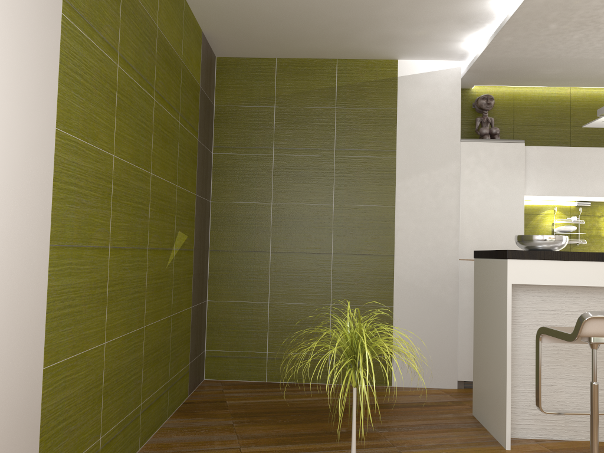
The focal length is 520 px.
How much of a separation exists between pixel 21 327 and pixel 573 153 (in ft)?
14.5

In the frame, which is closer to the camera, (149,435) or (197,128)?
(149,435)

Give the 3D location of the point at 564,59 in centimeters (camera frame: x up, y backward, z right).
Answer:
(132, -413, 207)

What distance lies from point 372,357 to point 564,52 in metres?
3.18

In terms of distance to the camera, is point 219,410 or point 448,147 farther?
point 448,147

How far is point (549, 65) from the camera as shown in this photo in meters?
4.27

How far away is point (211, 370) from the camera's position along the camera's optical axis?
4380 millimetres

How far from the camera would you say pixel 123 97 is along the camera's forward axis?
8.06 feet

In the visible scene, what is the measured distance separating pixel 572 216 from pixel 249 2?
11.2 feet

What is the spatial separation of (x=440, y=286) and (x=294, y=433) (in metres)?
1.86

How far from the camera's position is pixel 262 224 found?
4.43m

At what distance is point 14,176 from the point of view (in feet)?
5.26

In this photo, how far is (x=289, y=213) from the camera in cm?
443

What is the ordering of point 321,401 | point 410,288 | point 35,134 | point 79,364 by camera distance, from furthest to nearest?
point 410,288 → point 321,401 → point 79,364 → point 35,134

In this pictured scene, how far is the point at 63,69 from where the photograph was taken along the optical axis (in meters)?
1.89

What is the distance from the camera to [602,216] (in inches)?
189

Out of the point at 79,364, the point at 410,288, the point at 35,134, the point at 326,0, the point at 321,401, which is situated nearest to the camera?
the point at 35,134

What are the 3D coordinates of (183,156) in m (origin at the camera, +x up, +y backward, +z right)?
(0.48, -3.55, -0.80)

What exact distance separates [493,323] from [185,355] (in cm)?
210

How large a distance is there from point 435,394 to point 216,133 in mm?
2797

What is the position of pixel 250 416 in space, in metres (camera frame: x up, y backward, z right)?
(-1.25, -3.45, -0.34)

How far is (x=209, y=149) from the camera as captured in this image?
4335 millimetres

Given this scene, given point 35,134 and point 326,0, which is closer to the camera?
point 35,134
